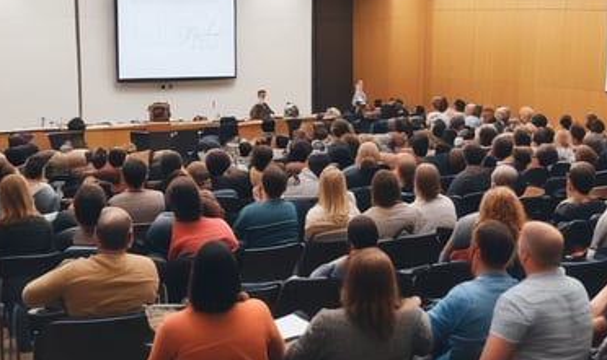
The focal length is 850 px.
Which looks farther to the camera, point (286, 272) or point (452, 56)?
point (452, 56)

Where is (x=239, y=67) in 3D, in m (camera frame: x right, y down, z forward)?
(-1.35, -2.37, 17.82)

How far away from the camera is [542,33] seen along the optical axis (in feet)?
51.3

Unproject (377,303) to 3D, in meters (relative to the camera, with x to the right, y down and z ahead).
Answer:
(0.29, 0.49, 3.32)

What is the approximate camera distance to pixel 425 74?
745 inches

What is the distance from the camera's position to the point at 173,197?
206 inches

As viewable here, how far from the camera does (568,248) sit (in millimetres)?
6175

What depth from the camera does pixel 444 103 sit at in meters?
14.7

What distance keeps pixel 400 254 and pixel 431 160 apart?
380cm

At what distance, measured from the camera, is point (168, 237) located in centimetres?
550

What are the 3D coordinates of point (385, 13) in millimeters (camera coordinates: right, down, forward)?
(1882, -3803, 19167)

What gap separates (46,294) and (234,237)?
1483 mm

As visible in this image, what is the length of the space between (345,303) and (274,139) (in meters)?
8.33

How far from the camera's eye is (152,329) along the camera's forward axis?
13.9ft

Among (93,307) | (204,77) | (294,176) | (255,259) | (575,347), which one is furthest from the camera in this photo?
(204,77)

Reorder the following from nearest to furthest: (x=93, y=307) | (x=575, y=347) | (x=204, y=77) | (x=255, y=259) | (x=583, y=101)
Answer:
1. (x=575, y=347)
2. (x=93, y=307)
3. (x=255, y=259)
4. (x=583, y=101)
5. (x=204, y=77)

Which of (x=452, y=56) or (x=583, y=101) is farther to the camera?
(x=452, y=56)

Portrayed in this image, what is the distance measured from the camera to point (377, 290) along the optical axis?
130 inches

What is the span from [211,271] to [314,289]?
1.62 m

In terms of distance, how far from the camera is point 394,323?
133 inches

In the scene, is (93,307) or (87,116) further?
(87,116)

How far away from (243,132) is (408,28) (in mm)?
5125

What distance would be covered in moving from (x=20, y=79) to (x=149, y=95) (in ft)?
8.29
